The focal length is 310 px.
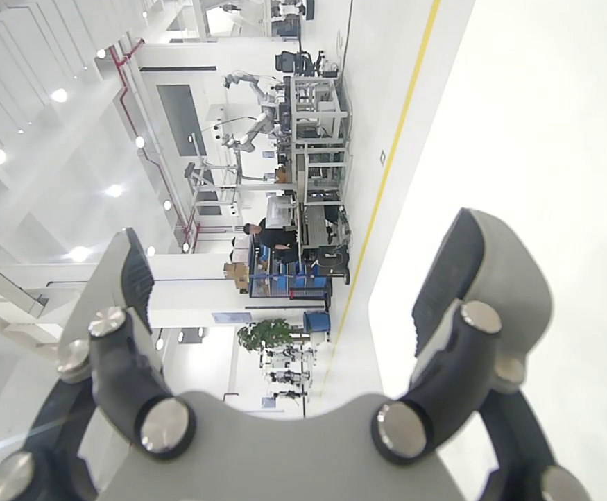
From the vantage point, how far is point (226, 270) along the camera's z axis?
18.782 ft

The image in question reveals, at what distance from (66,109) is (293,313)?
5048 millimetres

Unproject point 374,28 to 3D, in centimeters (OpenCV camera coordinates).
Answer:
(71.1, -223.6, 285.9)

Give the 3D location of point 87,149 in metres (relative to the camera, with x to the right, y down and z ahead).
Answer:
(-3.596, -1.677, 4.709)

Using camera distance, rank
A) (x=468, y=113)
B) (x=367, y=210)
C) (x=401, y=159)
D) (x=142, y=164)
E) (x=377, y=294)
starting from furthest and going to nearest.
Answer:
1. (x=142, y=164)
2. (x=367, y=210)
3. (x=401, y=159)
4. (x=377, y=294)
5. (x=468, y=113)

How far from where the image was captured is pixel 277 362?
713.0cm

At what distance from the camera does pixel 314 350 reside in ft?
21.88

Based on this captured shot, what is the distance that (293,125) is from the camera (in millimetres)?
3893

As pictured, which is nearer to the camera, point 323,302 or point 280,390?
point 323,302

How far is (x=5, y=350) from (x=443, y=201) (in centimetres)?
634.1

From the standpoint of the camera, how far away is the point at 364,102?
3.36m

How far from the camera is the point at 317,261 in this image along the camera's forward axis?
4.69m

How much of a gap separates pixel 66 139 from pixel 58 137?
0.314 ft

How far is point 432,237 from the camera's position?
0.56 m

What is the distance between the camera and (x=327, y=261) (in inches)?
181.69

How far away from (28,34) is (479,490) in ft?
15.41

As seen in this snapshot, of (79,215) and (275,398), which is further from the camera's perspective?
(275,398)

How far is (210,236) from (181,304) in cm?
178.8

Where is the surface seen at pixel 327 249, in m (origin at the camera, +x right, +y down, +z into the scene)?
(0.335, -0.053, 4.602)

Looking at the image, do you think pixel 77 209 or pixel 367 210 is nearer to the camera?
pixel 367 210

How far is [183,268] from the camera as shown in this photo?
6033 millimetres

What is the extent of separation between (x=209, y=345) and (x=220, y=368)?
555mm

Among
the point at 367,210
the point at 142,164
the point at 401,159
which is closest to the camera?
the point at 401,159
